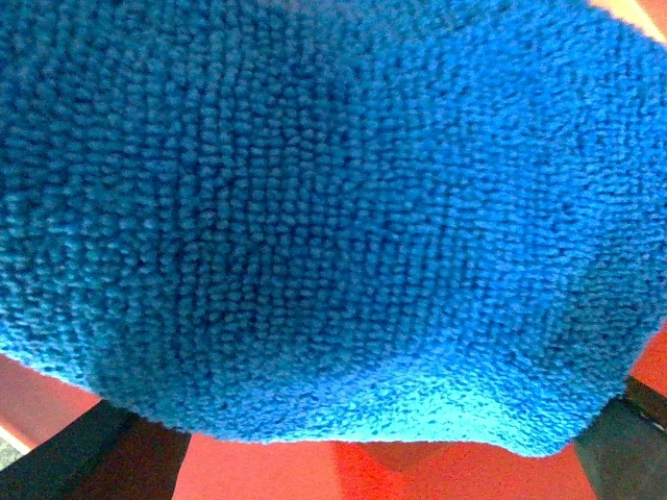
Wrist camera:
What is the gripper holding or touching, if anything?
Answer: A blue terry cloth
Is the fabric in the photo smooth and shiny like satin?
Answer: No, the fabric has a looped, nubby texture like a towel.
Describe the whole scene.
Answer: A blue, towel-like cloth fills most of the view, close to the camera. Behind and below it is a red or orange-red surface, and dark gripper tips show at the lower left and lower right. A small patch of a different, greyish-green surface shows at the bottom left corner.
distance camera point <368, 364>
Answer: 6.8 cm.
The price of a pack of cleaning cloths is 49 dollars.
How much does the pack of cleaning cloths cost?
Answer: The pack of cleaning cloths costs 49 dollars.
